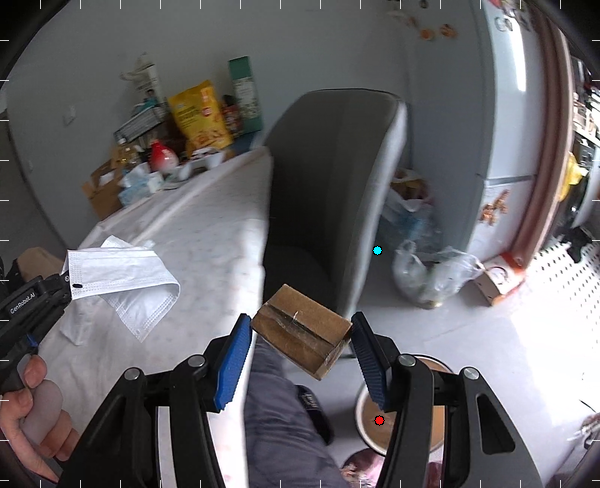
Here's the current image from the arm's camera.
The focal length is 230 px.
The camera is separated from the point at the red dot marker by fifty centimetres.
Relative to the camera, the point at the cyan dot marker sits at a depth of one hundred twenty-two centimetres.
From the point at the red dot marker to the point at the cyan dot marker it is eighty-nine centimetres.
